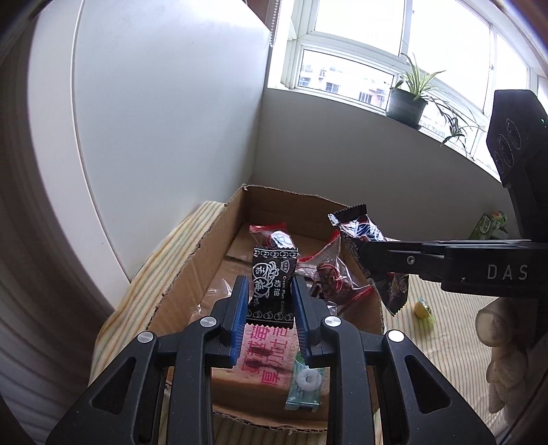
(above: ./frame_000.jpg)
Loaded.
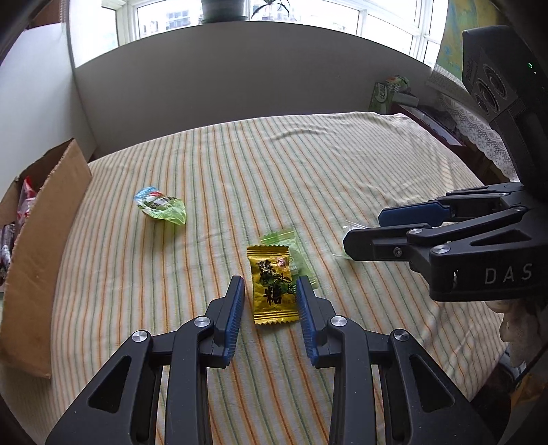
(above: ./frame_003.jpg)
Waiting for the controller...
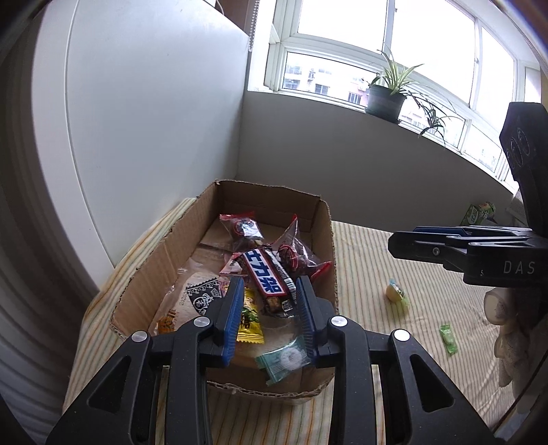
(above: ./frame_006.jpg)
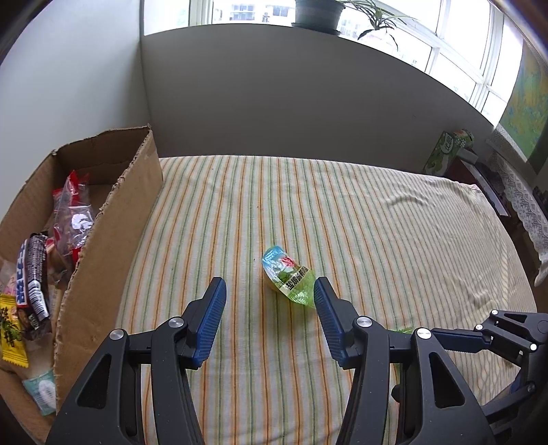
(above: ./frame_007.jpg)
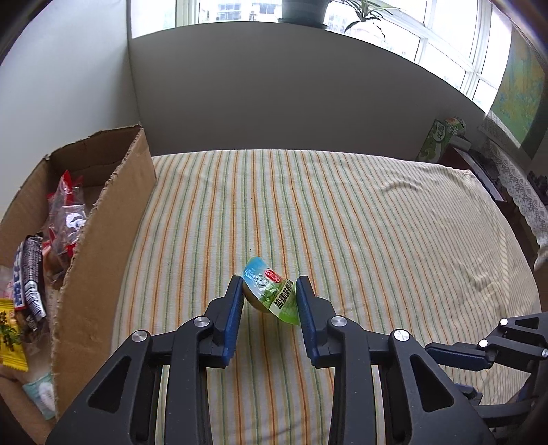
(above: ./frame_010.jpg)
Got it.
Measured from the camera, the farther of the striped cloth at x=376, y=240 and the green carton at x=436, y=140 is the green carton.
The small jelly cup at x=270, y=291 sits 106mm from the camera.
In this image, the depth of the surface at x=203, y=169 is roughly 206mm.
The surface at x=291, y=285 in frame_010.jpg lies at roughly 115mm from the camera.
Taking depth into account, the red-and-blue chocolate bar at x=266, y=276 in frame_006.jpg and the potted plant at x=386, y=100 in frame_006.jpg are 725mm apart.
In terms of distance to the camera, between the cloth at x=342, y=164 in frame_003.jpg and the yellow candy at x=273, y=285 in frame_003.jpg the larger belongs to the cloth.
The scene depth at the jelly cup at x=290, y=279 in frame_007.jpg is 128mm.
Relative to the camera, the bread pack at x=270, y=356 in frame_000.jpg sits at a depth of 131mm.
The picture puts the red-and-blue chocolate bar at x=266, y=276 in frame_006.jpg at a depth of 175mm.
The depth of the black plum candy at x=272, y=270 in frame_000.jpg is 120mm.
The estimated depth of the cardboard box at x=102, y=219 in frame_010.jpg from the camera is 97mm.
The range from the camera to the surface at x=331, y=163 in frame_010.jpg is 231mm.
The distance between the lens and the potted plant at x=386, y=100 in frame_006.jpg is 544mm.
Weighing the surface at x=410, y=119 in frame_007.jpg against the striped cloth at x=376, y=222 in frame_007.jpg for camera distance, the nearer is the striped cloth at x=376, y=222 in frame_007.jpg.
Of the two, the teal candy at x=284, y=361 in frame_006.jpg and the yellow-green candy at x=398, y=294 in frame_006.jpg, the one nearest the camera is the teal candy.
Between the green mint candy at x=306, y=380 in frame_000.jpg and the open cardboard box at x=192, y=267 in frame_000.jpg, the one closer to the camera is the green mint candy.
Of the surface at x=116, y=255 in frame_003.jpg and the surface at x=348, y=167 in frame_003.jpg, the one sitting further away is the surface at x=348, y=167 in frame_003.jpg.
